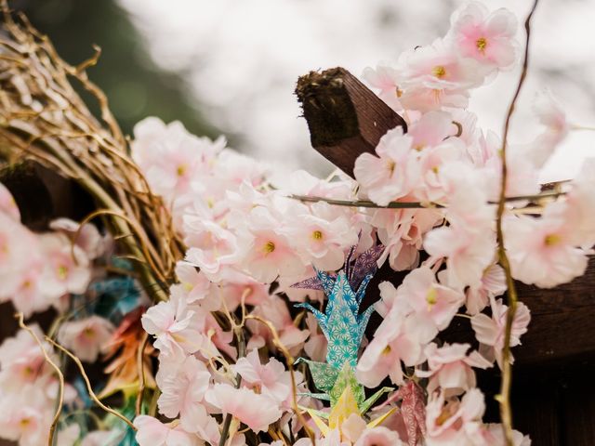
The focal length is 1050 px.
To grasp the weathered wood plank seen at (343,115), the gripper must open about 0.05 m.
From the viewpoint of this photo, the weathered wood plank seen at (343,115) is 0.67 m away.
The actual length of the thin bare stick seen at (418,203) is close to 0.16 m.
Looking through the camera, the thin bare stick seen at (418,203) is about 0.66 m away.
